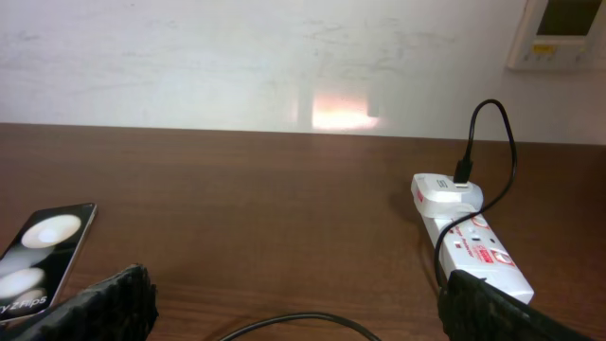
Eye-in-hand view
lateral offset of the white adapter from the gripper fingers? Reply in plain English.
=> The lateral offset of the white adapter from the gripper fingertips is 6.9 in to the right.
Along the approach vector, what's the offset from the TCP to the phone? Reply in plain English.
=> Projected onto the approach axis, the distance from the fingertips to the phone comes to 7.1 in.
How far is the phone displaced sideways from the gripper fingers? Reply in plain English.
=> The side-to-side move that centers the gripper on the phone is 10.8 in to the left.
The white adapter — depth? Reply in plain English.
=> The depth of the white adapter is 12.1 in.
